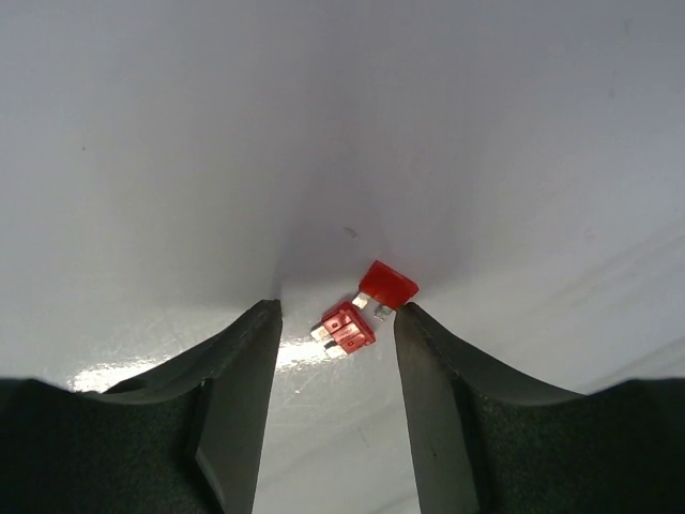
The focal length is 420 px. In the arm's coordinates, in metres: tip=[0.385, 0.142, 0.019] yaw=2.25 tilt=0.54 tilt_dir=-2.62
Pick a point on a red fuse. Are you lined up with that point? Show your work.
Red fuse: at (344, 332)
Where the gripper would land: (328, 302)
Error right in the picture ≈ 0.005 m
Error up in the picture ≈ -0.011 m
Picture right, in the arm's axes = (cos(yaw), sin(yaw)) = (cos(2.25), sin(2.25)) = (-0.628, 0.778)
Picture up, in the arm's axes = (-sin(yaw), cos(yaw)) = (-0.778, -0.628)
Move = error right · picture right + error up · picture up = 0.005 · (-0.628, 0.778) + (-0.011) · (-0.778, -0.628) = (0.005, 0.011) m
Goal = tip + move = (0.385, 0.142) + (0.005, 0.011) = (0.390, 0.153) m
Length of the move = √(0.005² + 0.011²) = 0.012 m
Lined up (within 0.02 m)? 0.012 < 0.02, so yes
